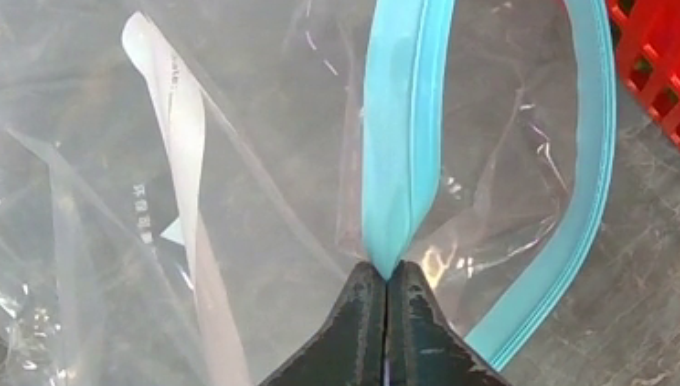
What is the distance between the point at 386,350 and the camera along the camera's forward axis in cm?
10.9

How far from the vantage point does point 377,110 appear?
0.143 meters

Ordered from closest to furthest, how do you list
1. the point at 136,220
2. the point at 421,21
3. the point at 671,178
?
the point at 421,21 < the point at 671,178 < the point at 136,220

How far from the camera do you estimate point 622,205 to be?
0.335m

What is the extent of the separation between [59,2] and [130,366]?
174 millimetres

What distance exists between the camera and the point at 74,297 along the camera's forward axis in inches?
14.16

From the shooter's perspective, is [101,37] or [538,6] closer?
[538,6]

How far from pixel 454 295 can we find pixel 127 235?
149 millimetres

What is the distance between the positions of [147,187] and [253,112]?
0.059 m

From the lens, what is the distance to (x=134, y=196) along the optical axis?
0.365 meters

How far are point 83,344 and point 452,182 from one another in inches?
6.96

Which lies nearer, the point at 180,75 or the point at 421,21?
the point at 421,21

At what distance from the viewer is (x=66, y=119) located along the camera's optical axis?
1.228 feet

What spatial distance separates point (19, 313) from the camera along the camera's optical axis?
1.183ft

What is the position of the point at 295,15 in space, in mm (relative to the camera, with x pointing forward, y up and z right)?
(361, 81, -20)

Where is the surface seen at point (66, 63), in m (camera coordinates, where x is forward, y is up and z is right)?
(0.378, 0.061, -0.127)

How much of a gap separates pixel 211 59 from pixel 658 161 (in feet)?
0.677

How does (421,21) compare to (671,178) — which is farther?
(671,178)

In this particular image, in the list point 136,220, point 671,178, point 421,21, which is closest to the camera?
point 421,21

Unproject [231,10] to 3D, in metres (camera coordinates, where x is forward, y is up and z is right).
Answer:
(0.369, 0.085, -0.050)

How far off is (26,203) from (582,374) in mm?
257

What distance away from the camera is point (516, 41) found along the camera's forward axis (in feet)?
1.142

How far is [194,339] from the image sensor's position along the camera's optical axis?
35.2 centimetres
